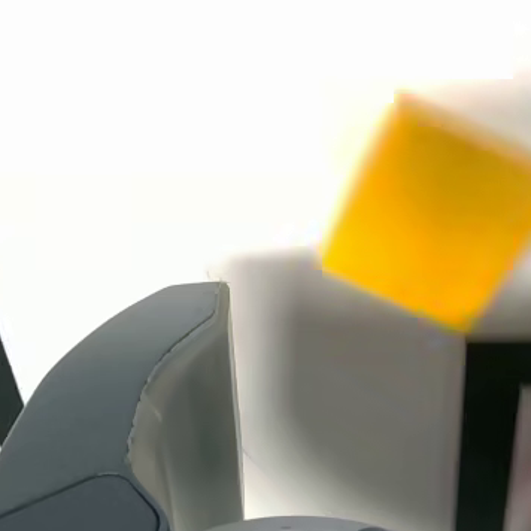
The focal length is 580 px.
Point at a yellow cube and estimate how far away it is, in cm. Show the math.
Pixel: (446, 206)
Edges: (359, 179), (518, 255)
Apparent span = √((518 - 359)² + (255 - 179)²) = 176 px
Actual span ≈ 3.9 cm
Depth = focal length · actual span / apparent span = 580 · 3.9 / 176 = 12.9 cm
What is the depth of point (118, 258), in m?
0.201
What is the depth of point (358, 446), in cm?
21.3
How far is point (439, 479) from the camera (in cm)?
21.1
